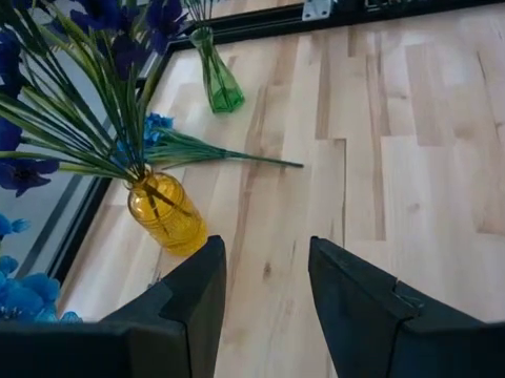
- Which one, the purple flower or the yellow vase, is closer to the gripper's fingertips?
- the purple flower
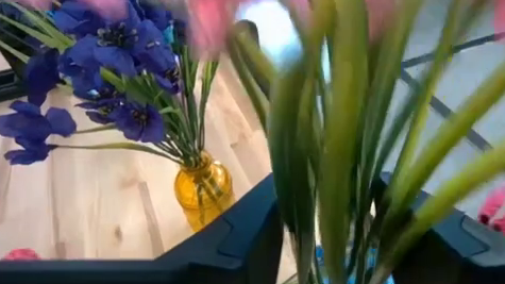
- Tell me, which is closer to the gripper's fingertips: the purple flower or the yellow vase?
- the purple flower
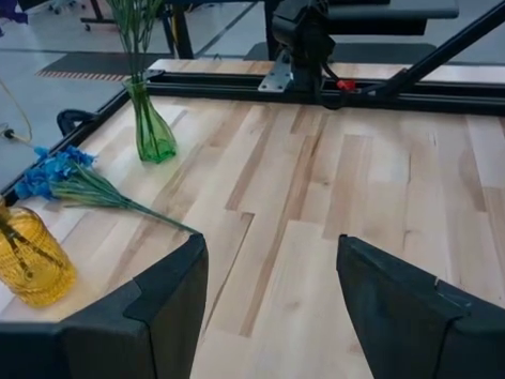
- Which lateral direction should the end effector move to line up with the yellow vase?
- left
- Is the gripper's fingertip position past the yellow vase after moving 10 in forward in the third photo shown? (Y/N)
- Y
